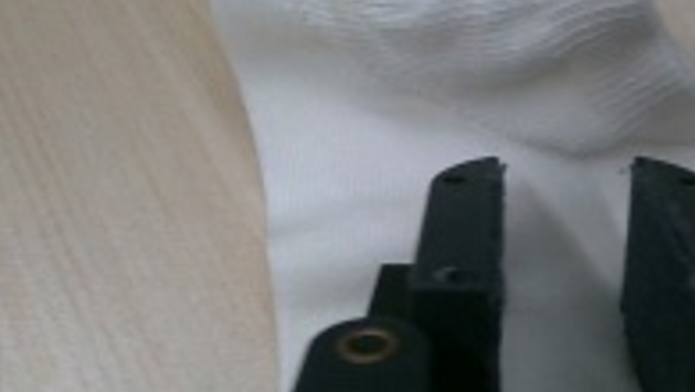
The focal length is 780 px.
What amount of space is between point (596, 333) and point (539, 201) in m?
0.018

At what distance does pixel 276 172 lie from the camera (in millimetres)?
112

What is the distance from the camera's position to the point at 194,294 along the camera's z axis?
0.405ft

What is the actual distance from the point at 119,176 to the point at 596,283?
0.081 metres

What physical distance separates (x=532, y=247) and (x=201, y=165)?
0.060m

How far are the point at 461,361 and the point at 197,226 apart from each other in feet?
0.223

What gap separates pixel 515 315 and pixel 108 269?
0.066 metres

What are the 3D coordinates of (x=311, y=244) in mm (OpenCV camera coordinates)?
(-4, 6, 103)

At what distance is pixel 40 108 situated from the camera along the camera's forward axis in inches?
5.70

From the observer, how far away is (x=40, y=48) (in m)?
0.151

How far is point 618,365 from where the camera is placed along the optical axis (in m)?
0.088

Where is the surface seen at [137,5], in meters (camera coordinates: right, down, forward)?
(-0.038, -0.036, 0.151)

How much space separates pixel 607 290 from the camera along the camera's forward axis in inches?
3.62

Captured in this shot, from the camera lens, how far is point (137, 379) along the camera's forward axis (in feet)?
0.391

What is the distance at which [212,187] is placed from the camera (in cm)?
13.0

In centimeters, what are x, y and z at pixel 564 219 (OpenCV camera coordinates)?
(2.8, 0.3, 9.7)

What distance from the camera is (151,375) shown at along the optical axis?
119 mm
